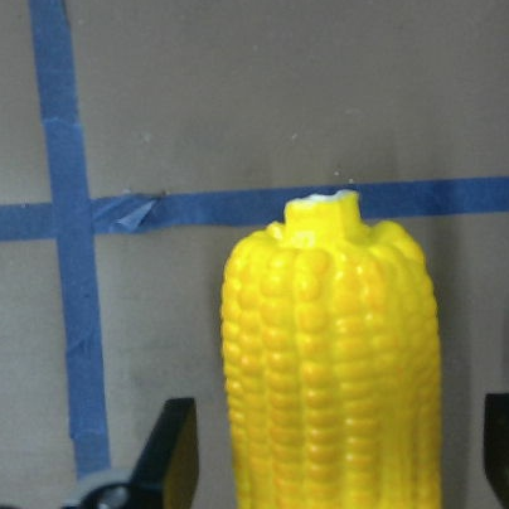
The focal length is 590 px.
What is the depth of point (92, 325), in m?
0.16
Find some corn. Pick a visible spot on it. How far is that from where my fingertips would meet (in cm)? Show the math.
Where the fingertips would meet: pixel (338, 419), depth ~ 16.0 cm
Corn: pixel (333, 357), depth ~ 12.0 cm
Ahead = object depth - fingertip depth = 12.0 - 16.0 = -4.0 cm
Right of the fingertips ~ -0.4 cm
Down from the fingertips ~ -2.7 cm
Total distance = sqrt(ahead**2 + right**2 + down**2) = sqrt((-4.0)**2 + (-0.4)**2 + (-2.7)**2) = 4.8 cm
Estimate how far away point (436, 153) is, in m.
0.16
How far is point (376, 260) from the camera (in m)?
0.12
